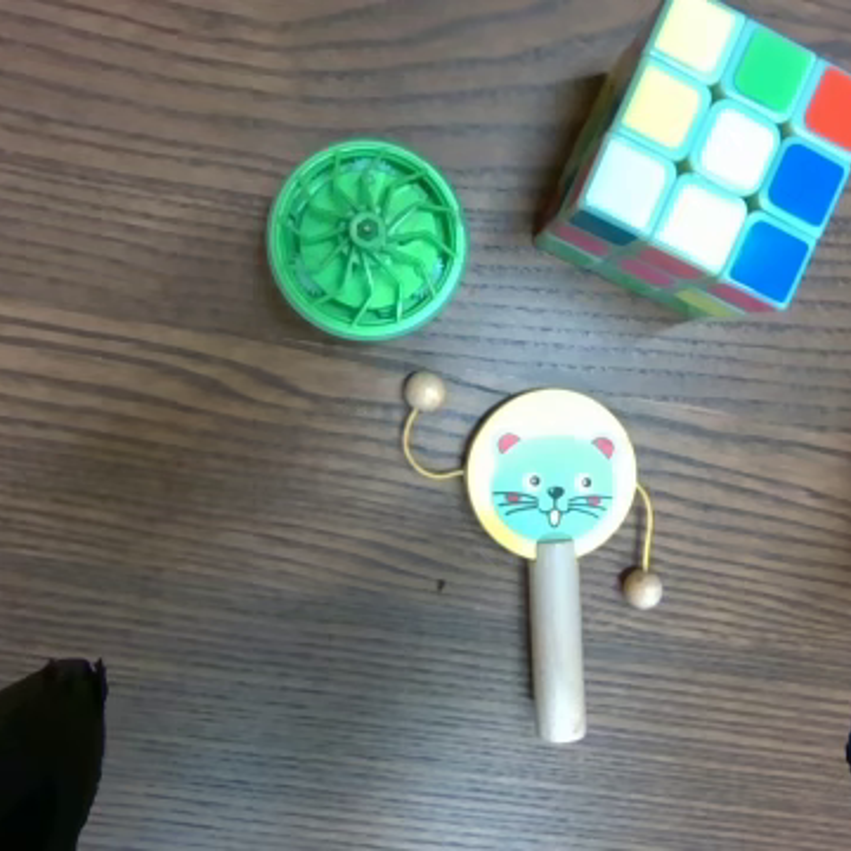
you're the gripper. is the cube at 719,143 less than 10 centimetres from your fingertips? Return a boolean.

False

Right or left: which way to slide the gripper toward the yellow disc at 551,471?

right

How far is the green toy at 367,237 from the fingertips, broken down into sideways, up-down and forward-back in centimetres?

left 2.9, up 2.9, forward 12.7

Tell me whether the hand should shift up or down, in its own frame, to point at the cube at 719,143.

up

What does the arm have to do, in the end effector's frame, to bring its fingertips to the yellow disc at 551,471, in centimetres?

right 2.0, down 3.7, forward 12.4

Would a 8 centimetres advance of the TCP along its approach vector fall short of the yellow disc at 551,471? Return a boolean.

True

